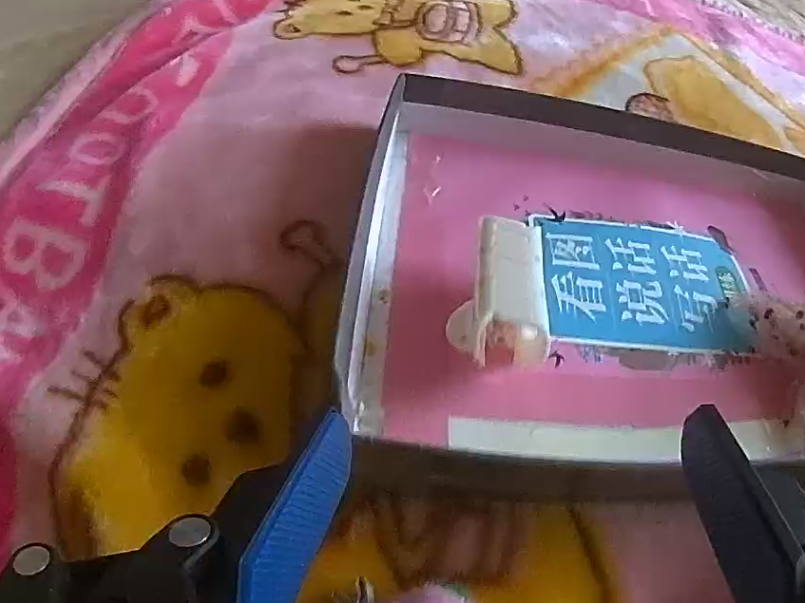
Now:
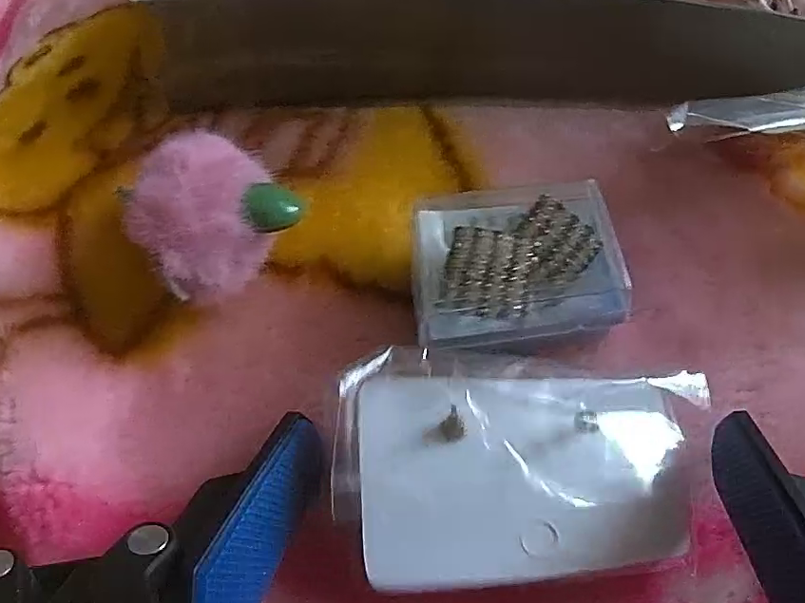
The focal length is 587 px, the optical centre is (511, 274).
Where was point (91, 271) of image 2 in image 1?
out of view
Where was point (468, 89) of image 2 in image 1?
[608, 500]
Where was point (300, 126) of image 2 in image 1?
[475, 526]
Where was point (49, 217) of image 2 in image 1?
hidden
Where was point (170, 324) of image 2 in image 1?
out of view
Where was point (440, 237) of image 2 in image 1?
out of view
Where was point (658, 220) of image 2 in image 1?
out of view
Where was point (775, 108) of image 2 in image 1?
out of view
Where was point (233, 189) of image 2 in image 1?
out of view
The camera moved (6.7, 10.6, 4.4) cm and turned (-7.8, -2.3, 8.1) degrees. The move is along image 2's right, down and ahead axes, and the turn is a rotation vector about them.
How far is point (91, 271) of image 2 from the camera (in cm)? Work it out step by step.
In image 1: out of view, so can't triangulate
Depth ≈ 12.2 cm
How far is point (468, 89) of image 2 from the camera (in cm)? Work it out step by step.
In image 1: (608, 500)
Lens distortion: too large to triangulate
Depth ≈ 17.1 cm
